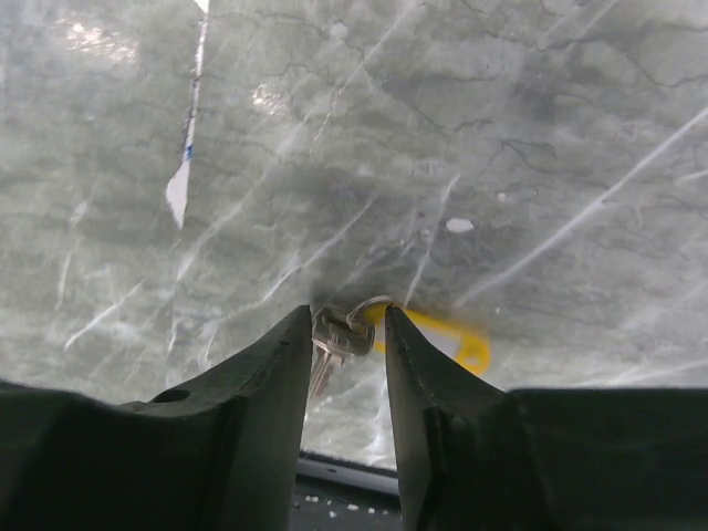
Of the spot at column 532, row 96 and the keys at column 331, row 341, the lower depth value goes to the spot at column 532, row 96.
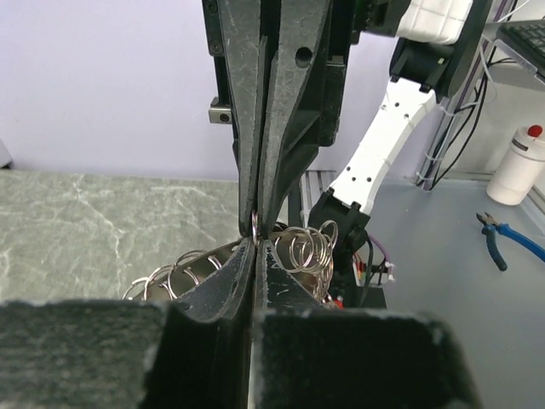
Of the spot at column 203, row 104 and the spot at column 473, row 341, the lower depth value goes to the spot at column 473, row 341.
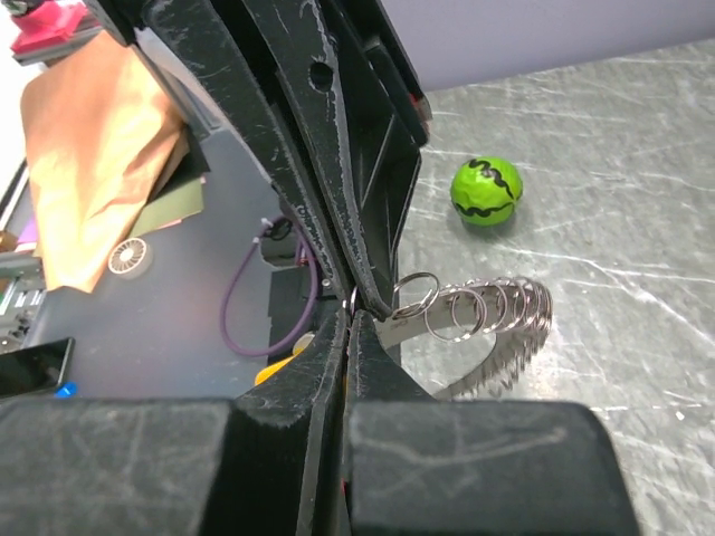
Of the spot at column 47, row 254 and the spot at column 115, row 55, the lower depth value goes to the spot at column 47, row 254.
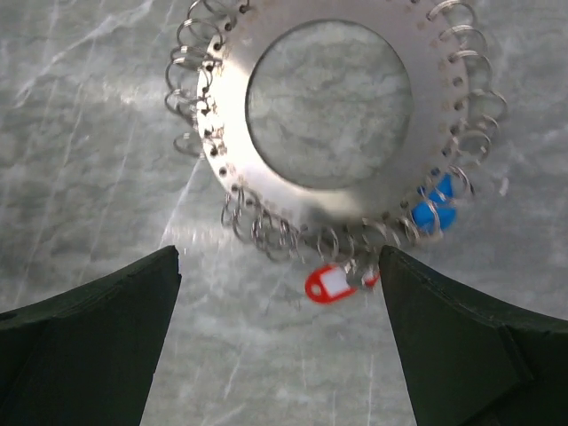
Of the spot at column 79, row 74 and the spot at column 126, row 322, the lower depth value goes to the spot at column 126, row 322.
